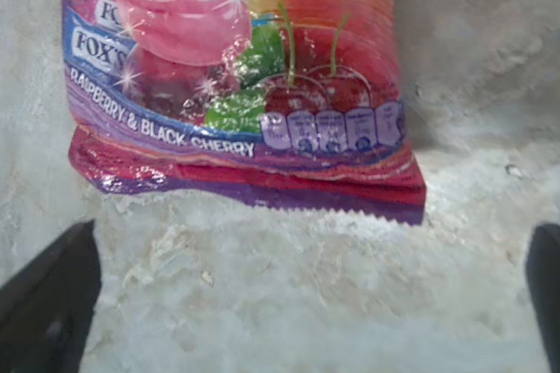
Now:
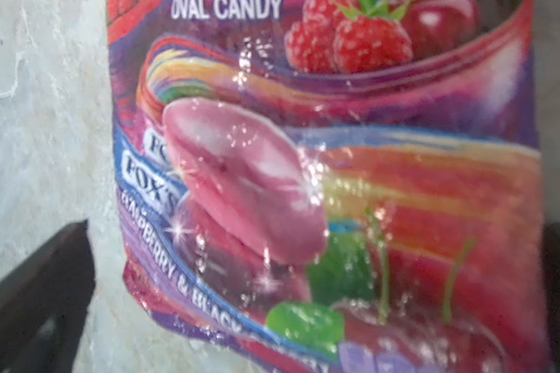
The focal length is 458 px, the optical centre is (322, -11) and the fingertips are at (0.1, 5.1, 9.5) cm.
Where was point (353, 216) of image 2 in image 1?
[269, 10]
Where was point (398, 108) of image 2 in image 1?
out of view
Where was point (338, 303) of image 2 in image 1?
[259, 83]
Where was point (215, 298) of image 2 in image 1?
[162, 120]
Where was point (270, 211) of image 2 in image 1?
[207, 28]
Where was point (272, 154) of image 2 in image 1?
out of view
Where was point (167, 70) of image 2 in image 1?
out of view
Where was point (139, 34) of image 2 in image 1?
out of view
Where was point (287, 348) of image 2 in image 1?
[221, 140]
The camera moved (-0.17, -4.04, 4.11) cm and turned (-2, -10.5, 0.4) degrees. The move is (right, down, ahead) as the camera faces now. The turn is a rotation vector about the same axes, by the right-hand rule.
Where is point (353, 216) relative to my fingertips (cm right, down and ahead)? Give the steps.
Match in image 1: (269, 10)
Lens distortion: small
With the camera's turn undone = (269, 10) rotated by (2, 10.5, -0.4) degrees = (353, -6)
Disparity in y = -6 - 216 = -222 px
Pixels from centre = -6 - (-11) = 5 px
Depth = (focal length * move down - pixels from centre * move ahead) / disparity = (458 * (-4.04) - 5 * 4.11) / (-222) = (-1850.32 - 20.55) / (-222) = -1870.87 / (-222) = 8.4 cm
Right of the camera ~ 0.6 cm
Down from the camera ~ 3.9 cm
From the fingertips = (right, down, depth) - fingertips = (0.6, 3.9, 8.4) - (0.1, 5.1, 9.5) = (0.5, -1.2, -1.1) cm
Between the fingers? maybe
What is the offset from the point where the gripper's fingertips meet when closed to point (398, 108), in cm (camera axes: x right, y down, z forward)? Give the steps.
Match in image 1: out of view, so can't triangulate
Depth by eye ~ 8.0 cm
Right of the camera ~ 1.3 cm
Down from the camera ~ 1.9 cm
From the fingertips = (right, down, depth) - fingertips = (1.3, 1.9, 8.0) - (0.1, 5.1, 9.5) = (1.2, -3.2, -1.5) cm
Between the fingers? no
